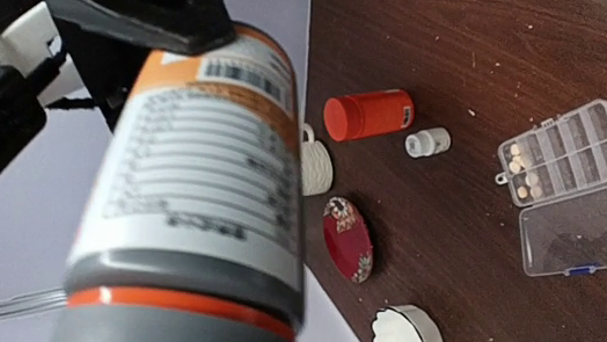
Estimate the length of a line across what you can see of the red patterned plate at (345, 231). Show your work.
True size ≈ 15.7 cm
Opposite edges: (333, 197), (361, 282)
Apparent size = √((361 - 333)² + (282 - 197)²) = 89 px
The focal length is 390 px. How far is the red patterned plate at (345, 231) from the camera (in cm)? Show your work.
Depth = focal length × true size / apparent size = 390 × 15.7 / 89 = 68.8 cm
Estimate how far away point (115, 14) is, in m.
0.11
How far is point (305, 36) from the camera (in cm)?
73.0
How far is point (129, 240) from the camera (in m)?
0.06
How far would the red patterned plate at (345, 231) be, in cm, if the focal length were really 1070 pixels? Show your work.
Depth = focal length × true size / apparent size = 1070 × 15.7 / 89 = 188.8 cm
